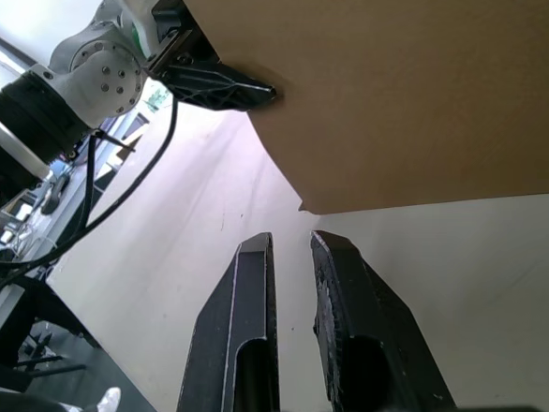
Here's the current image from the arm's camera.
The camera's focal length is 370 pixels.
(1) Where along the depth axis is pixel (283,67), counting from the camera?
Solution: Approx. 0.146 m.
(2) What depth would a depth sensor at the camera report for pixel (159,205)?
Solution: Approx. 0.407 m.
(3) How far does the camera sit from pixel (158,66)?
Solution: Approx. 0.190 m.
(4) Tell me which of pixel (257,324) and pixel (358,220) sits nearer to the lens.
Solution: Pixel (257,324).
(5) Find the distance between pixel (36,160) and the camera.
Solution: Approx. 0.226 m.
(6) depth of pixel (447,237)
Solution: Approx. 0.160 m.
